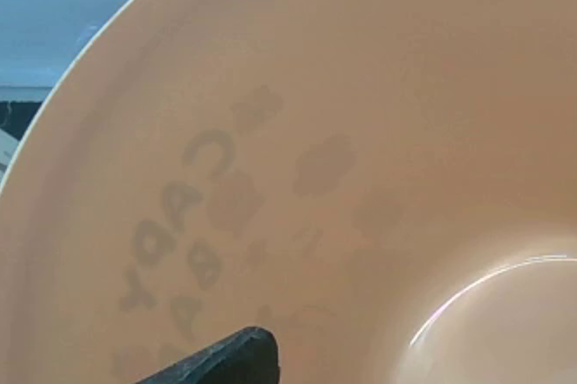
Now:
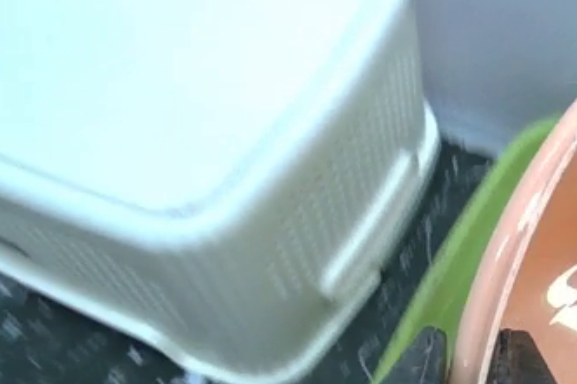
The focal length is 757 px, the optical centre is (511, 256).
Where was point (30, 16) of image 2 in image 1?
out of view
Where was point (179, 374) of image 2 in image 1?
out of view
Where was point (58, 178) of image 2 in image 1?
out of view
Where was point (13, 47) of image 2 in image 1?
out of view
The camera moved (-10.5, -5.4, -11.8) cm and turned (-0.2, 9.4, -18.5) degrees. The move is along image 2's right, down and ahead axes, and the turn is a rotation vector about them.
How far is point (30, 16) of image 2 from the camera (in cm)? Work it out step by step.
In image 1: out of view, so can't triangulate
Depth by eye: about 39.3 cm
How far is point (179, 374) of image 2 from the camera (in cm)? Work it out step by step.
In image 1: out of view, so can't triangulate
Depth by eye: about 51.2 cm
